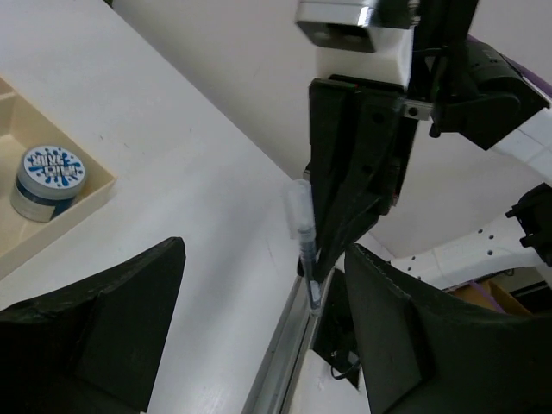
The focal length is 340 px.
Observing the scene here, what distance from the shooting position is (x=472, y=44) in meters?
0.292

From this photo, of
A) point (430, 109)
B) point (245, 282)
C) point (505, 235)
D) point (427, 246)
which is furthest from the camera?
point (427, 246)

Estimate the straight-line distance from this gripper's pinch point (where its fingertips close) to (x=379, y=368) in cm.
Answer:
6.9

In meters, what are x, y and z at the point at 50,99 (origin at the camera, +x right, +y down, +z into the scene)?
(-0.335, -0.164, 0.498)

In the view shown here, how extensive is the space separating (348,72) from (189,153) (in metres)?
0.461

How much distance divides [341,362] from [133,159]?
48.0 cm

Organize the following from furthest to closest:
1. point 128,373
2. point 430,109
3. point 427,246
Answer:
point 427,246 → point 430,109 → point 128,373

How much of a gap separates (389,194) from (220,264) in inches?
13.65

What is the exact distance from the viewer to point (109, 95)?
1.892 ft

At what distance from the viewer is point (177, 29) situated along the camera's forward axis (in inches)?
29.38

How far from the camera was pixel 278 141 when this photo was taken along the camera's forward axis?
2.671ft

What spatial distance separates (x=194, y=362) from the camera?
0.429 m

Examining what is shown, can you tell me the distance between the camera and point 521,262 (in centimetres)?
42.7

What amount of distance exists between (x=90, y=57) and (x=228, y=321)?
1.691ft

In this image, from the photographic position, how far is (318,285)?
240 millimetres

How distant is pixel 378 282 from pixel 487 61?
264mm

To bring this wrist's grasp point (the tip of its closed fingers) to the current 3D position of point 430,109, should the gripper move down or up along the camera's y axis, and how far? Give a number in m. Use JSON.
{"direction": "up", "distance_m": 0.077}

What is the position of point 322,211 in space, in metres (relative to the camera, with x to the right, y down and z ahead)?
(0.031, 0.001, 0.228)

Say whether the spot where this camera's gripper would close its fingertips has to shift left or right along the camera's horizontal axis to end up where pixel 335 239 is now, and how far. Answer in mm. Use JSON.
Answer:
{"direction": "right", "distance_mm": 46}

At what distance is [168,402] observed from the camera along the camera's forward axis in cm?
38.7

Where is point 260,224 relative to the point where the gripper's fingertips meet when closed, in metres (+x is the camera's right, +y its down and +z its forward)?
(-0.022, 0.011, 0.495)

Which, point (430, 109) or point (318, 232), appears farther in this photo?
point (318, 232)

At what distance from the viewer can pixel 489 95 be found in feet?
0.844

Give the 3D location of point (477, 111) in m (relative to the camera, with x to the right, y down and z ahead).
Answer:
(0.158, -0.077, 0.262)

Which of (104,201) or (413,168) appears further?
(413,168)

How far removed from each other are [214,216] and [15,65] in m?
0.368
